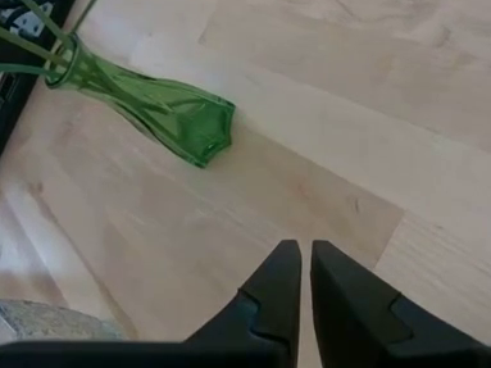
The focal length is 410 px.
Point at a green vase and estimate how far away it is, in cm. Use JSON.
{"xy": [182, 116], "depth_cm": 29.7}
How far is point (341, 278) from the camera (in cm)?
8.0
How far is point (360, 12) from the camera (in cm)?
28.3
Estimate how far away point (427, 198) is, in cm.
22.6
